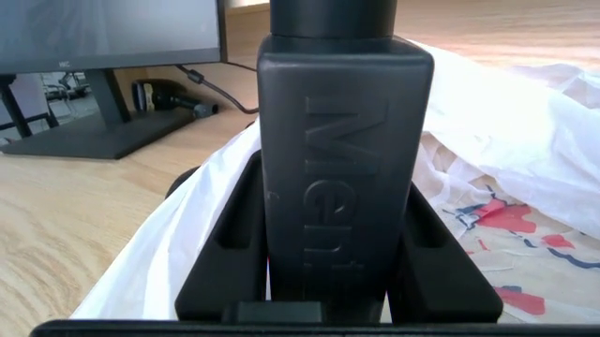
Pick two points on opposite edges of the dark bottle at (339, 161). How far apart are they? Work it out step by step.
True size ≈ 3.3 cm
Edges: (263, 161), (413, 161)
Size in the image = 413 − 263 = 150 px
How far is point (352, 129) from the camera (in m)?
0.062
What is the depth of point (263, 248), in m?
0.084
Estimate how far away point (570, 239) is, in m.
0.175
